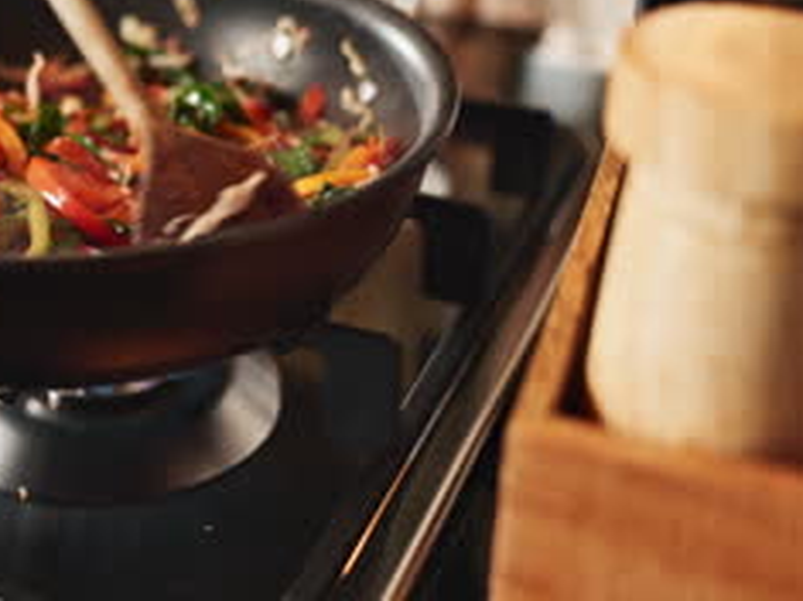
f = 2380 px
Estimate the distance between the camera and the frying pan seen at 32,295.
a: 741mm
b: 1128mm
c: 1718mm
a

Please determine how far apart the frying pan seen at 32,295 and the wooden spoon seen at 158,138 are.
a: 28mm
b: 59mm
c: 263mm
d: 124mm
d

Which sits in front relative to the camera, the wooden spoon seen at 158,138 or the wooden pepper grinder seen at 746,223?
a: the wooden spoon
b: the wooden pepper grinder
b

